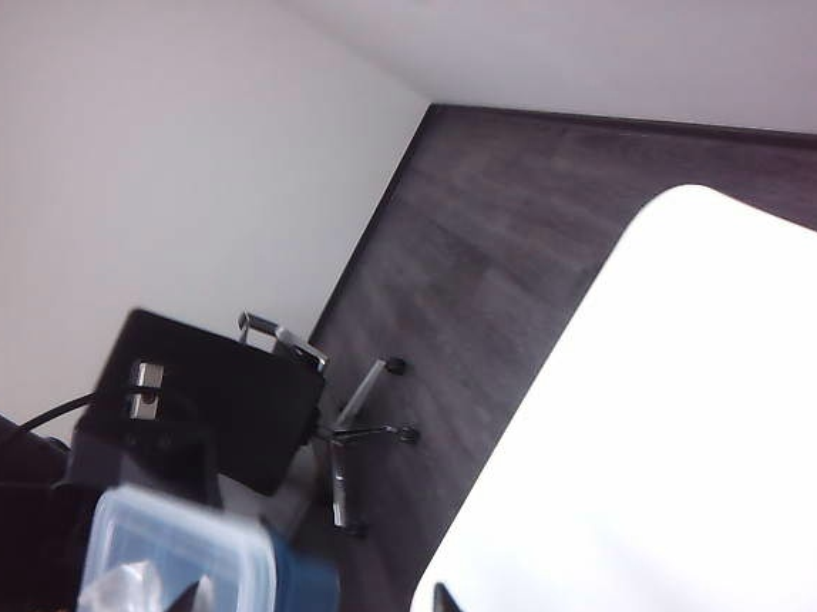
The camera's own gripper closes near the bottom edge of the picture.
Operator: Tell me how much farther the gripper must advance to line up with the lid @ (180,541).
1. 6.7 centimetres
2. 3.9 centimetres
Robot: 1
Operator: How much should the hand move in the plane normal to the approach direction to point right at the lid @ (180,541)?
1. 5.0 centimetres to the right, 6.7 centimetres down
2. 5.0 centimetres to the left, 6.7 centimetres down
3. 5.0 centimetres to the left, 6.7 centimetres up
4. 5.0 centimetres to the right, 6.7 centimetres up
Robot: 2
